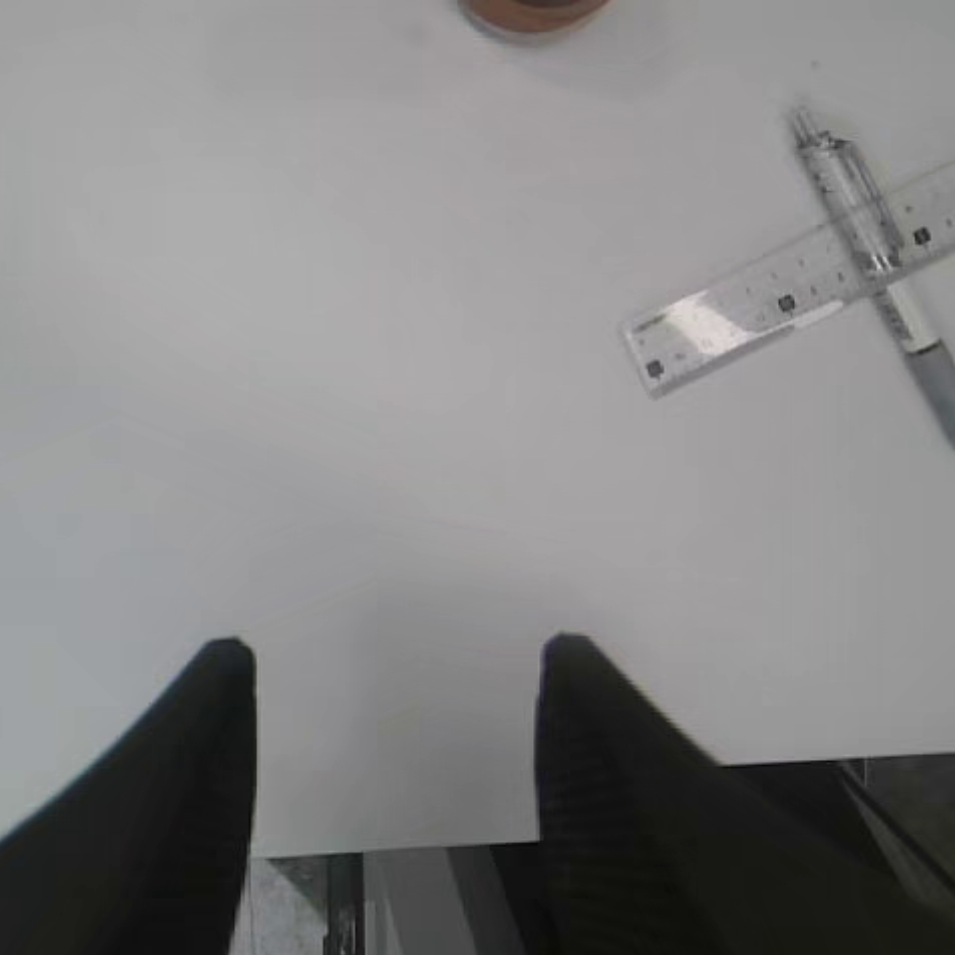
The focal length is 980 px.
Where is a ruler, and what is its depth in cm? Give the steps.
Location: (953, 205)
Endpoints: (817, 230), (852, 300)
Size in the image = √((852 − 817)² + (300 − 230)²) = 78 px
Real size ≈ 2.7 cm
Distance from the camera = focal length × real size ÷ size in the image = 980 × 2.7 ÷ 78 = 33.9 cm
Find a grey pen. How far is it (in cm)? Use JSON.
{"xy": [833, 161], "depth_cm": 34.1}
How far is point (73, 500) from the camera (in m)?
0.341
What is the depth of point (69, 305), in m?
0.335
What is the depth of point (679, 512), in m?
0.356
